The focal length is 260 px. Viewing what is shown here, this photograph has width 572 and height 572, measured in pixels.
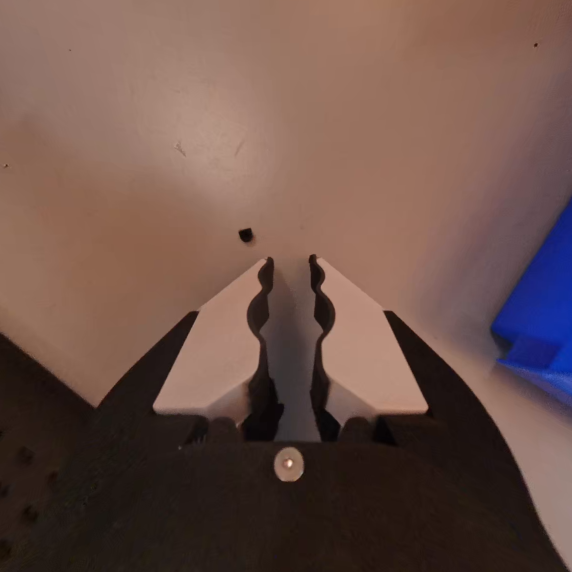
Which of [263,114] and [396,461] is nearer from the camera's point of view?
[396,461]

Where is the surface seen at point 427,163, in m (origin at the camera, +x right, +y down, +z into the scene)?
(0.087, -0.075, 0.157)

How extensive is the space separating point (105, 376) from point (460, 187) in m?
0.249

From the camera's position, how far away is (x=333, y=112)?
16.1cm

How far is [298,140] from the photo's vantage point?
16.2cm

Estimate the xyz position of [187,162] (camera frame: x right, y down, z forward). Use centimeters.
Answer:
(-6.2, -7.8, 16.5)

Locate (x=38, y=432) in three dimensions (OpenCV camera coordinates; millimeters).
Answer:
(-137, 81, 148)

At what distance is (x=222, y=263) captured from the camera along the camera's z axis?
16.3cm

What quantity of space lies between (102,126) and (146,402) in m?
0.185

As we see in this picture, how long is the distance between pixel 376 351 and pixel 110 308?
16.3cm

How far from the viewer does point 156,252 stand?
0.542 ft

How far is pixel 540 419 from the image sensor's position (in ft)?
0.494

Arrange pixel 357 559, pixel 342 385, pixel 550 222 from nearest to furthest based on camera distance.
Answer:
pixel 357 559 < pixel 342 385 < pixel 550 222

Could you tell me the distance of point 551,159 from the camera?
153 mm

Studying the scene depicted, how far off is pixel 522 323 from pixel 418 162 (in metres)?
0.107

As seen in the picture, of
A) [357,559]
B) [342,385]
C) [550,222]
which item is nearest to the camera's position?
[357,559]

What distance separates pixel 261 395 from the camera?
7.8cm

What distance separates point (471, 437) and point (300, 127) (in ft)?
0.564

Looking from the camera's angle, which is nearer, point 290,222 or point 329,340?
point 329,340

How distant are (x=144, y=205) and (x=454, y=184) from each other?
193 mm

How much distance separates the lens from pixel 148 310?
165 mm

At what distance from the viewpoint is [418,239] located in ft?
0.515

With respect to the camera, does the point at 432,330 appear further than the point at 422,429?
Yes
